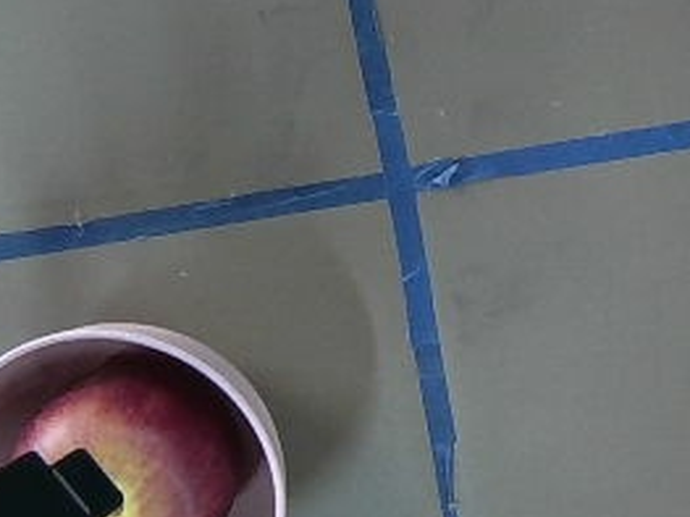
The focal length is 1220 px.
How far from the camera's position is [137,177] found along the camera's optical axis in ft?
1.483

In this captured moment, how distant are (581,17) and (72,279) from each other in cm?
20.9

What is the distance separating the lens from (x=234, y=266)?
455 mm

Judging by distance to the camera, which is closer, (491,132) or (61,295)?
(491,132)

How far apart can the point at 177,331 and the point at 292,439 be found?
0.059 metres

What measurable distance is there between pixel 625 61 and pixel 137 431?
20.5 cm

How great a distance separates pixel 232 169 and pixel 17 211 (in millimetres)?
81

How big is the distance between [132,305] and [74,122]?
70 millimetres

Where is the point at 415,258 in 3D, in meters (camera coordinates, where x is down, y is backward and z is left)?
(0.000, -0.444, -0.026)

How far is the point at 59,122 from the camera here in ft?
1.480

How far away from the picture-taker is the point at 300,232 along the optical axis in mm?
448

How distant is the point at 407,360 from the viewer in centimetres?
45.4

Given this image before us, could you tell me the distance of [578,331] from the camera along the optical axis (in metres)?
0.441

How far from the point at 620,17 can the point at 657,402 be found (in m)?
0.142

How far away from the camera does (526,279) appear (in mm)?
439

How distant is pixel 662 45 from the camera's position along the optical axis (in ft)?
1.349

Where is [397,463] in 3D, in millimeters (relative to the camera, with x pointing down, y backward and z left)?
(76, -465, -20)

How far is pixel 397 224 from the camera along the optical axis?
0.442 meters

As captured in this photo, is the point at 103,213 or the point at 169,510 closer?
the point at 169,510

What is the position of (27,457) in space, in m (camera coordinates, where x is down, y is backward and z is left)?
(0.050, -0.327, 0.079)
